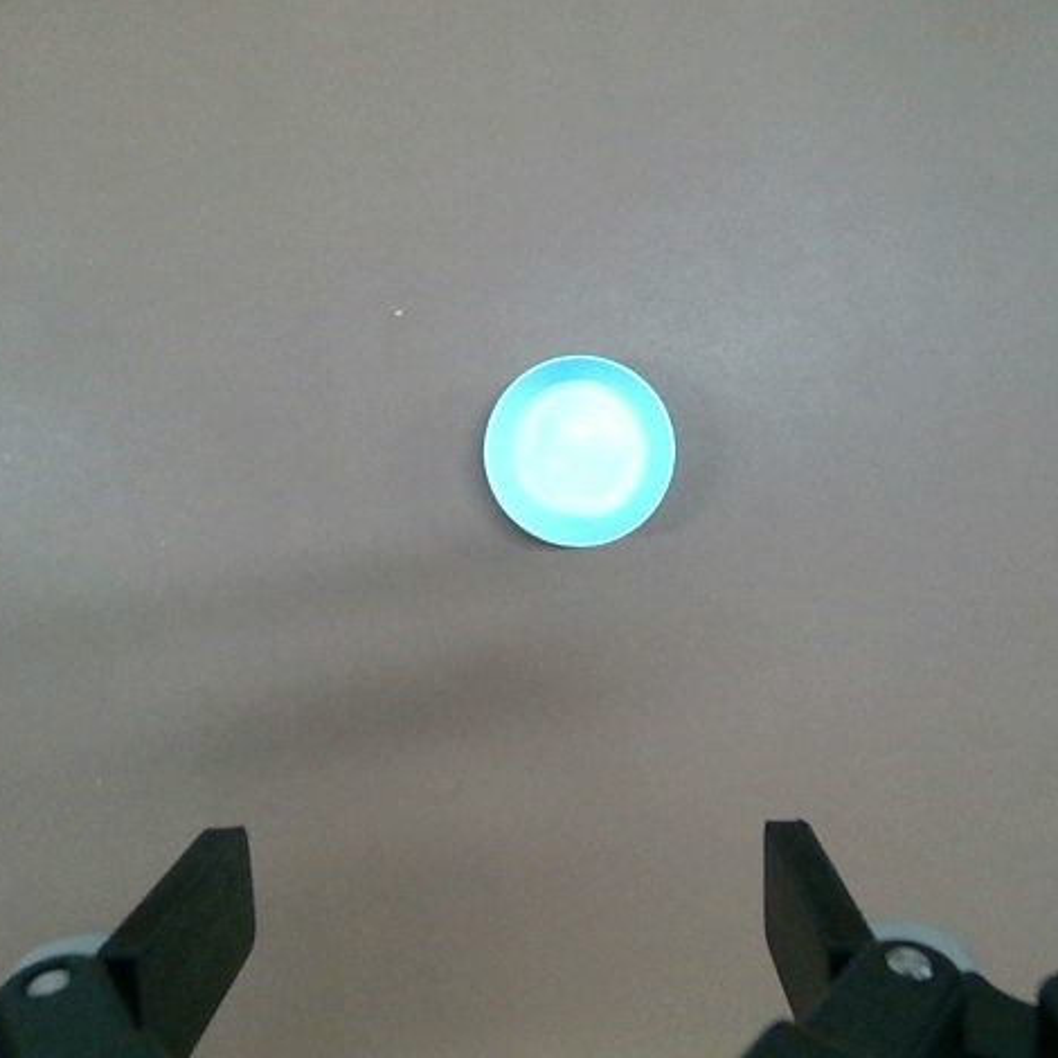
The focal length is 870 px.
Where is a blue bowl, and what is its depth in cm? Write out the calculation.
Pixel: (579, 453)
Opposite edges: (482, 452), (676, 452)
Size in the image = 676 − 482 = 194 px
True size ≈ 12.6 cm
Distance = focal length × true size ÷ size in the image = 870 × 12.6 ÷ 194 = 56.5 cm
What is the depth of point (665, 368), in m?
0.582
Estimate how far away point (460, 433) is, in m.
0.591
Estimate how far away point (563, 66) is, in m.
0.563
